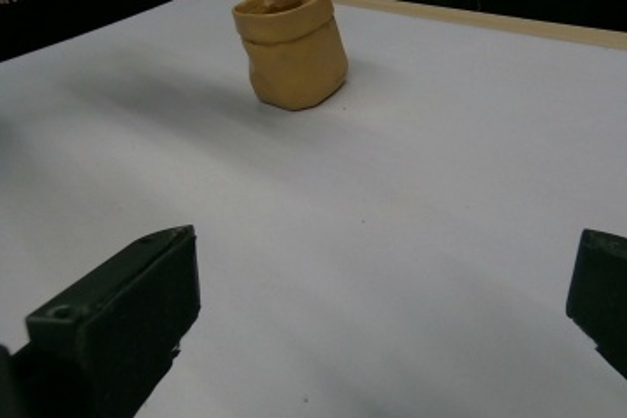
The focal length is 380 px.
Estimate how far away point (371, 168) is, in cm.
25.2
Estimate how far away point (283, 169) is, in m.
0.263
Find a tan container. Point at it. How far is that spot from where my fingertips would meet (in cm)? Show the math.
Where the fingertips would meet: at (374, 238), depth ≈ 11.2 cm
Tan container: at (291, 42), depth ≈ 27.2 cm
Forward = object depth - fingertip depth = 27.2 - 11.2 = 16.0 cm
Right of the fingertips ≈ -4.6 cm
Down from the fingertips ≈ -12.9 cm
Straight-line distance = √(forward² + right² + down²) = √(16.0² + (-4.6)² + (-12.9)²) = 21.1 cm
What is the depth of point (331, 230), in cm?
21.8
